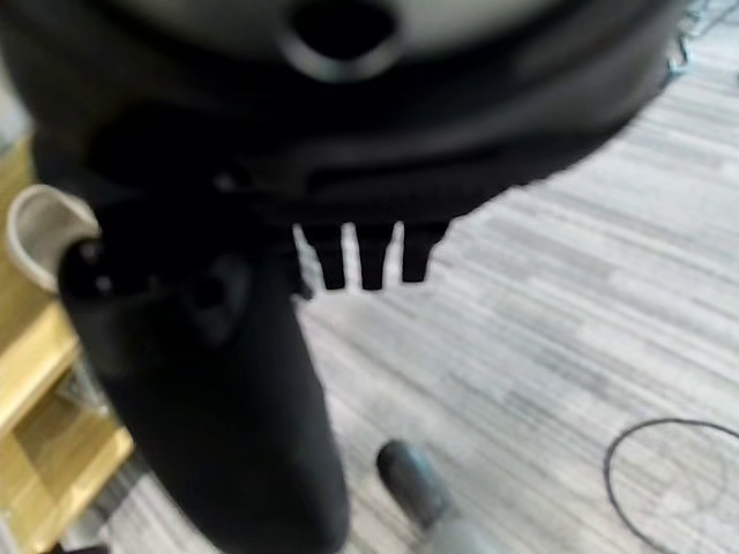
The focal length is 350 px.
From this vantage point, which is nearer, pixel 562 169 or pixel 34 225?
pixel 562 169

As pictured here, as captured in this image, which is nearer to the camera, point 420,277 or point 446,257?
point 420,277

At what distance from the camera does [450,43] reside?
4.5 centimetres

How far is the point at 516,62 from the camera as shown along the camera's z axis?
0.152ft

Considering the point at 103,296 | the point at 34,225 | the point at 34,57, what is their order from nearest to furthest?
the point at 34,57, the point at 103,296, the point at 34,225

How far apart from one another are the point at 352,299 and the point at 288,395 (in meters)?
0.57

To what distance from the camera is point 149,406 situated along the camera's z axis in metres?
0.07

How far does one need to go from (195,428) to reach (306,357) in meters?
0.03

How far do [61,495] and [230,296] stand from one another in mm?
620

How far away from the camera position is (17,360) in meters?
0.35

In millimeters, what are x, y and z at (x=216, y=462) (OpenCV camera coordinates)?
(-33, 38, 77)

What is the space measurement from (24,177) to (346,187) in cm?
54.9

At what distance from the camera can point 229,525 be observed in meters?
0.09

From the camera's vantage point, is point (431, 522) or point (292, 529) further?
point (431, 522)

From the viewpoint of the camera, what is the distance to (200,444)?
7.4 centimetres

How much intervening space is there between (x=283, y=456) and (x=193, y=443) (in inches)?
0.81

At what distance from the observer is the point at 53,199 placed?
0.37 metres

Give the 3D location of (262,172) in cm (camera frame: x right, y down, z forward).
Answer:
(-1.7, -1.9, 5.7)

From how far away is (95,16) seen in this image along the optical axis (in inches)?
1.52

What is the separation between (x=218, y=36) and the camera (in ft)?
0.14

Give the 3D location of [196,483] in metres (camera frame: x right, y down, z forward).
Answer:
(-0.039, 0.044, 0.079)

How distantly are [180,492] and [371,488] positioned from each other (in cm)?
48.2

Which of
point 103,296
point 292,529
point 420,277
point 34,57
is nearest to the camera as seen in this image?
point 34,57
